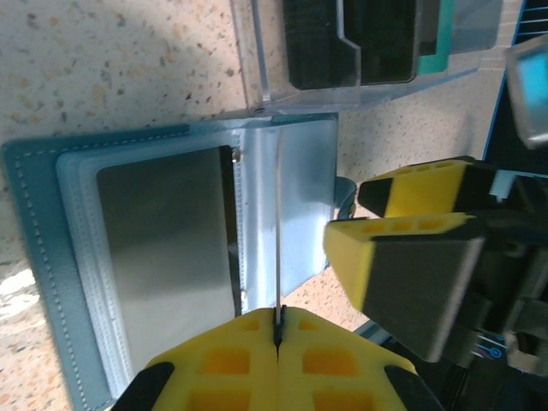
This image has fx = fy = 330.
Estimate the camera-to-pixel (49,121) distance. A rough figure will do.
0.10 m
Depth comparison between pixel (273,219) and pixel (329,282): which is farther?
pixel (329,282)
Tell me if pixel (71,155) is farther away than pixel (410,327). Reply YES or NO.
NO
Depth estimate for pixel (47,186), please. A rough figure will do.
0.10 m
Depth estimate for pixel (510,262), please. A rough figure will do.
0.12 m
